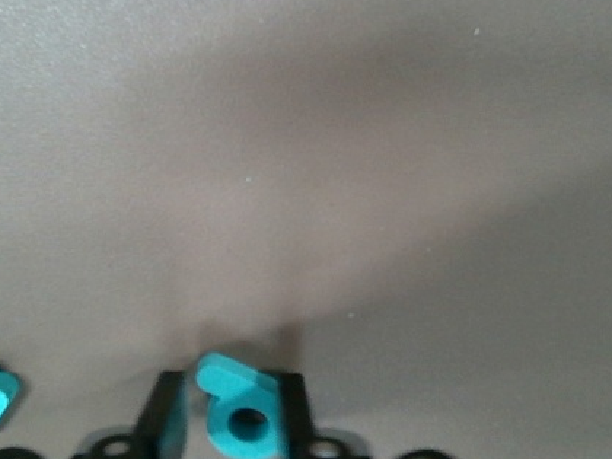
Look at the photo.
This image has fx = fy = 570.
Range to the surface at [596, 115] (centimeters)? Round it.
Maybe 14 cm.
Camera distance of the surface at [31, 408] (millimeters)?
It's roughly 167 mm from the lens.
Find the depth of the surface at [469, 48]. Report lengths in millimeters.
The camera is 134 mm from the surface at [469, 48].
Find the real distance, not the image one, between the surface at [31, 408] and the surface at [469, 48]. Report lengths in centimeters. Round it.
Best guess: 16 cm.
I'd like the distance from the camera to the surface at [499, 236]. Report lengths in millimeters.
151 mm.
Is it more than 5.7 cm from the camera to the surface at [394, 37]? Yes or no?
yes
